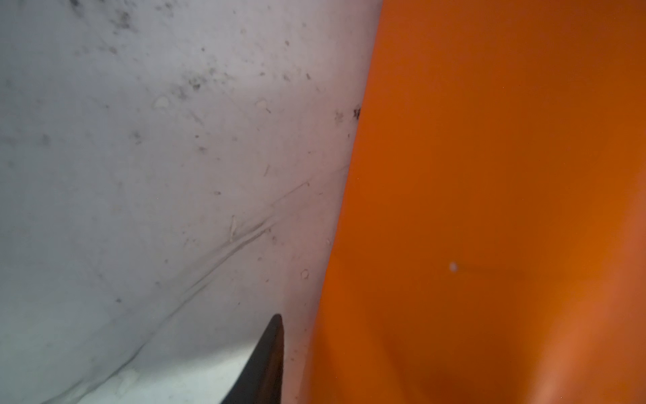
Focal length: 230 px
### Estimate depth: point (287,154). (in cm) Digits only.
9.5

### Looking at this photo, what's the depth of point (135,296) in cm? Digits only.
8.4

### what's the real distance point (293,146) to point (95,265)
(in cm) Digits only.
8.1

